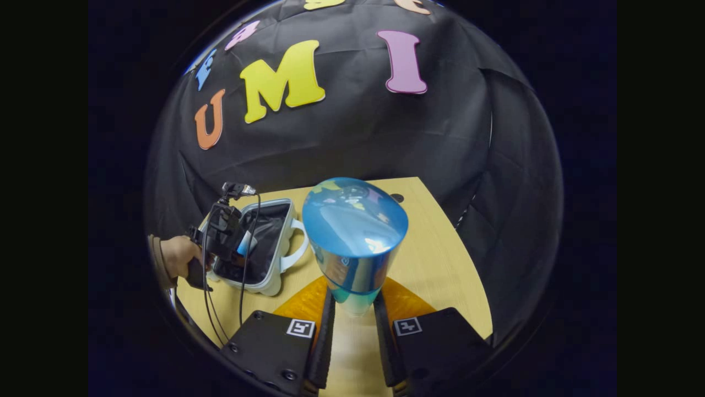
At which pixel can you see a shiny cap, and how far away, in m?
[354, 231], 0.063 m

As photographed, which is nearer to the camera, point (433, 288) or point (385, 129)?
point (433, 288)

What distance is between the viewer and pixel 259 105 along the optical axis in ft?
1.646

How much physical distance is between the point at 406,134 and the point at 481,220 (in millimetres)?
685

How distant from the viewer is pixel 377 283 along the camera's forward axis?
3.27 inches

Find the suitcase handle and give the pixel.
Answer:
(297, 245)

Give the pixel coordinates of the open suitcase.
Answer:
(270,242)

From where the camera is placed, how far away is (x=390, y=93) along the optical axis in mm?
482

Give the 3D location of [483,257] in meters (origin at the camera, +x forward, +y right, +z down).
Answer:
(0.764, 0.761, 0.373)

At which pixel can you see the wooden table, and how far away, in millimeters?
[435,259], 373 millimeters

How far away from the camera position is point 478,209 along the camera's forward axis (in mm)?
795

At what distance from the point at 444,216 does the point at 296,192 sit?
22.79 inches

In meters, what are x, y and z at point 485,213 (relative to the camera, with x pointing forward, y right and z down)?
(0.752, 0.715, 0.068)

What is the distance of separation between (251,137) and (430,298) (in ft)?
2.819

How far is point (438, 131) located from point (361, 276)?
2.311 feet

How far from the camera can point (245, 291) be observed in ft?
1.125

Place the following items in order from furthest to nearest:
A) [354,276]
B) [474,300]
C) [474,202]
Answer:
[474,202] > [474,300] > [354,276]

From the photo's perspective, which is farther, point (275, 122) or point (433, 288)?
point (275, 122)

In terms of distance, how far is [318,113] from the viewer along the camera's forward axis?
0.537 metres

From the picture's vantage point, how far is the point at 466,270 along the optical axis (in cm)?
32.7

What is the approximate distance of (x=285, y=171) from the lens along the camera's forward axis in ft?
2.253
